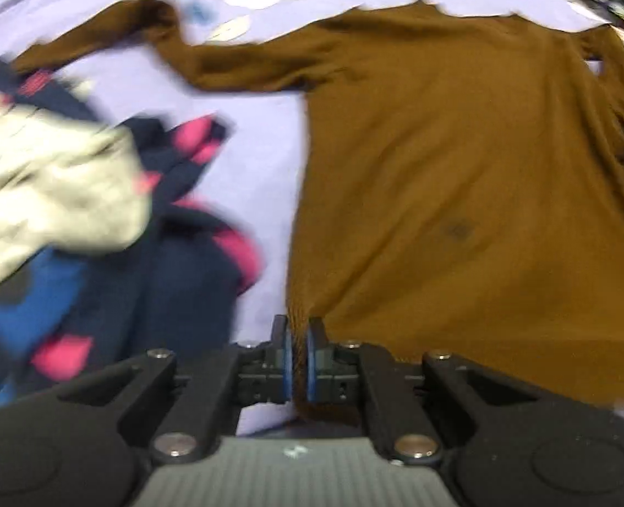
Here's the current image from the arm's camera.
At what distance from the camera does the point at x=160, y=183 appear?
27 cm.
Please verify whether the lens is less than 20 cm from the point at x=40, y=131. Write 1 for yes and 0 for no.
0
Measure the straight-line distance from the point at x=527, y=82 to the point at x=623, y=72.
19 cm.
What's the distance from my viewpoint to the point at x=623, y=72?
41 cm.
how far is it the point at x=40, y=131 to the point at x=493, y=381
31 cm.
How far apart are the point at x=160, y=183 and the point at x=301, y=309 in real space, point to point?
13 cm.
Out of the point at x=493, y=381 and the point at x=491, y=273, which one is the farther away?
The point at x=491, y=273.
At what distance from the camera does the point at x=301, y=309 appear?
26 cm.
